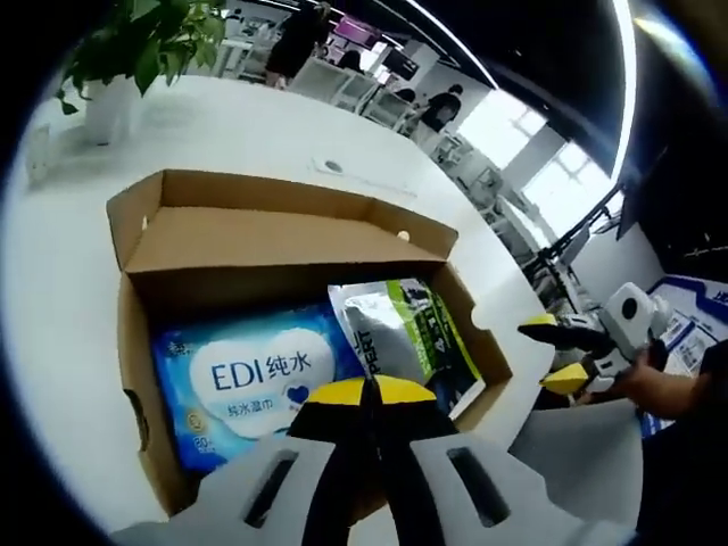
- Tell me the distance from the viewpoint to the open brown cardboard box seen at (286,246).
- Estimated at 17.5 centimetres.
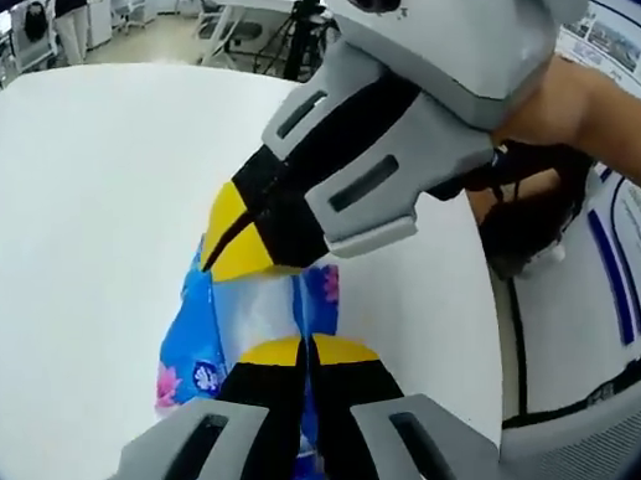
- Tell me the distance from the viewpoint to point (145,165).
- Estimated at 21.8 centimetres.
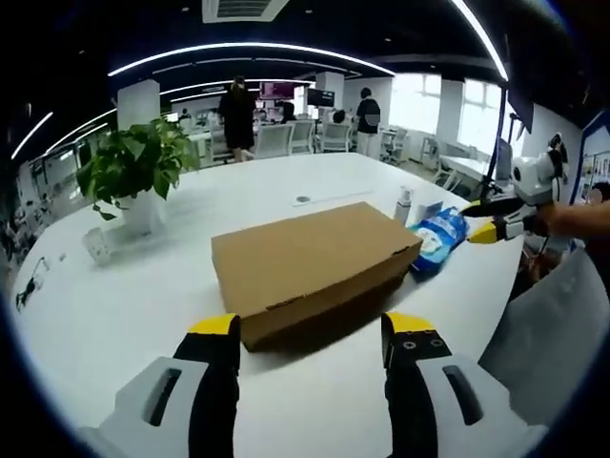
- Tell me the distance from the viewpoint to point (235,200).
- Estimated at 59.9 centimetres.
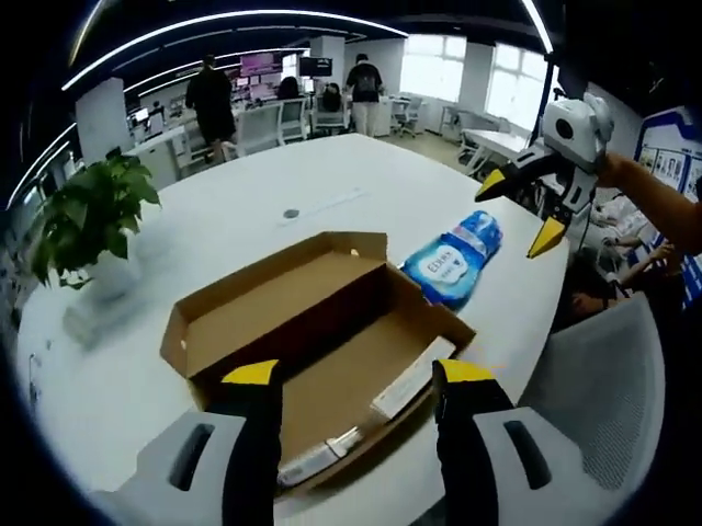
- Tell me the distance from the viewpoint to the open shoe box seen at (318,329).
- Estimated at 27.8 centimetres.
